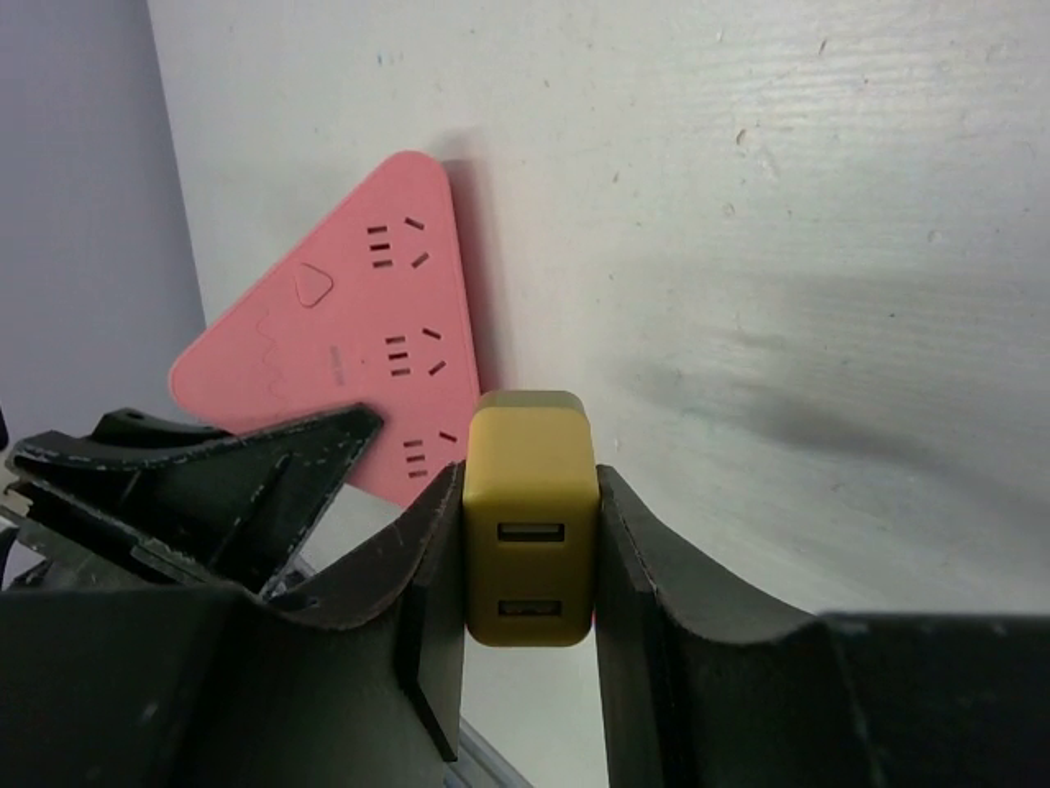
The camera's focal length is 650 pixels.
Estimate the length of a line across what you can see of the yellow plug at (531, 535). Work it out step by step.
Actual span ≈ 5.5 cm
Endpoints: (531, 391), (531, 645)
Span in the image = 645 - 391 = 254 px
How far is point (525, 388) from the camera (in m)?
0.262
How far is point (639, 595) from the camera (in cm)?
7.5
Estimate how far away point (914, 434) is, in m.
0.155
